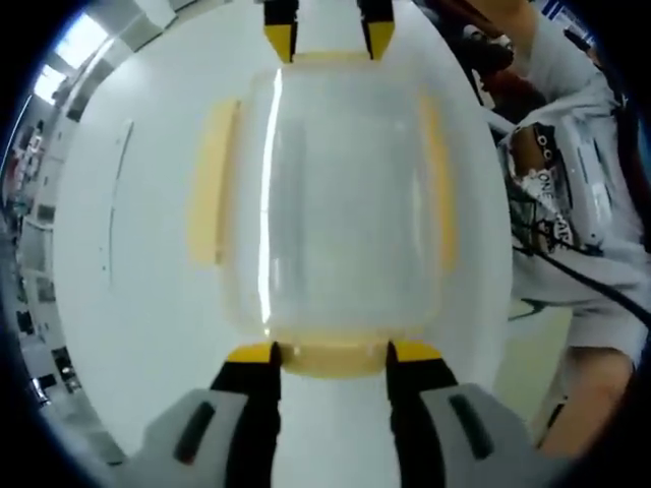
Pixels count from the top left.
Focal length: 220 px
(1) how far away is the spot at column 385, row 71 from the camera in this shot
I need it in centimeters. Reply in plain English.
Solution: It's about 19.8 cm away.
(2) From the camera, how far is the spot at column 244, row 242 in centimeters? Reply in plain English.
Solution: 19.2 cm or so.
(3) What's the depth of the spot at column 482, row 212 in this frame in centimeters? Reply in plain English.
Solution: Approximately 18.6 cm.
